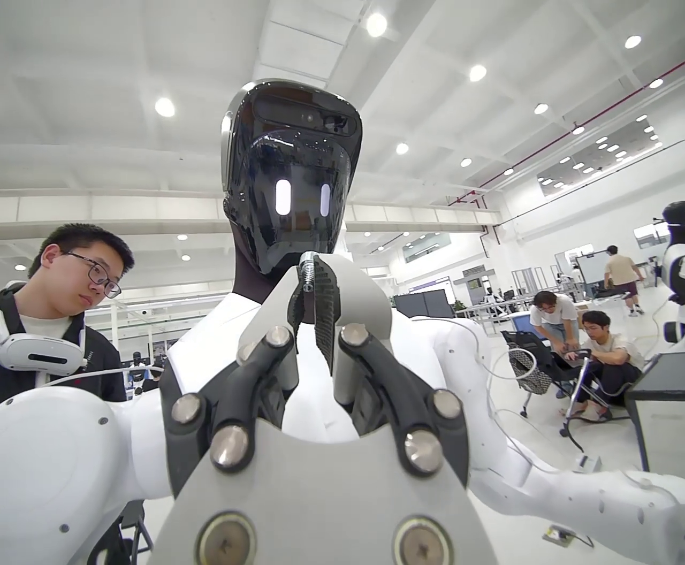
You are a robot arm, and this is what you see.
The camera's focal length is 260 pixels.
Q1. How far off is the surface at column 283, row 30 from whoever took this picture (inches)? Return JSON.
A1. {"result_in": 117.0}

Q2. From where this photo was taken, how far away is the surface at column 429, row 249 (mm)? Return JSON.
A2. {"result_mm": 6876}

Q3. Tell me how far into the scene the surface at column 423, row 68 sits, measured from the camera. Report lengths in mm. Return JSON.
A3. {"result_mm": 3611}

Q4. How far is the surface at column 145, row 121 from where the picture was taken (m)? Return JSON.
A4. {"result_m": 3.580}

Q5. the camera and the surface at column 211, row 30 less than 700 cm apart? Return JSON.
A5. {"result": true}

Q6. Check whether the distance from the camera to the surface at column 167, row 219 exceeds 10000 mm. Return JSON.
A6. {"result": false}

